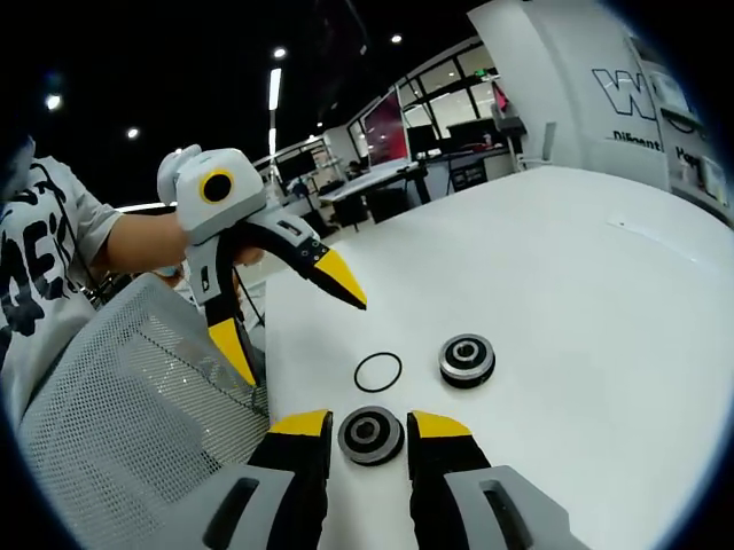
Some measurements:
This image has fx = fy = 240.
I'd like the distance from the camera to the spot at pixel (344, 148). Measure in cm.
About 457.2cm
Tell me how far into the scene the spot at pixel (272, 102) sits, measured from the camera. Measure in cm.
About 243.1cm
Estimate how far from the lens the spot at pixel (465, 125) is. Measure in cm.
About 236.3cm
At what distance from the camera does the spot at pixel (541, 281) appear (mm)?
About 219mm
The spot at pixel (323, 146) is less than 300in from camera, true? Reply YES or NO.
YES
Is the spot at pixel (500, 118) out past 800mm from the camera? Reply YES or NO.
YES
